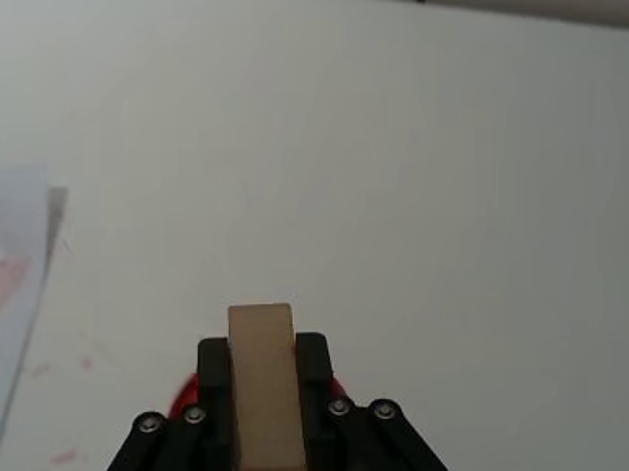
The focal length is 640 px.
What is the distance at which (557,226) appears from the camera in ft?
0.907

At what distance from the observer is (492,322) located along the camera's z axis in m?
0.252

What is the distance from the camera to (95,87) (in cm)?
29.1

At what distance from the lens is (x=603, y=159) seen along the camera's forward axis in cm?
29.8

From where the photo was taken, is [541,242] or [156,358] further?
[541,242]

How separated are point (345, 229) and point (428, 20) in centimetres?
14.0

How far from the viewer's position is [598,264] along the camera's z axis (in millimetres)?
269

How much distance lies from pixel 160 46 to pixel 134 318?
0.476 feet

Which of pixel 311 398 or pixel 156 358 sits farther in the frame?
pixel 156 358

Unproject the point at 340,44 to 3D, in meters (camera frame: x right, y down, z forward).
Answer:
(0.013, -0.096, 0.321)

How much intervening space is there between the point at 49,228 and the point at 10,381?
6.3cm

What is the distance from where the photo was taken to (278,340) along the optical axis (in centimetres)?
16.5

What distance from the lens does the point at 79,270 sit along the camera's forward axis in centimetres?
24.4

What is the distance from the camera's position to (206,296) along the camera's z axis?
24.4 cm

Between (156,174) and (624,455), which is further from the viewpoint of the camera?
(156,174)

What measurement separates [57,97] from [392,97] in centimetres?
15.7

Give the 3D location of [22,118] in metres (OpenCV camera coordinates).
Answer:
(-0.133, -0.053, 0.277)

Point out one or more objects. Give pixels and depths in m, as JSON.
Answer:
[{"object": "stamp", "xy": [262, 394], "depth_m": 0.157}]
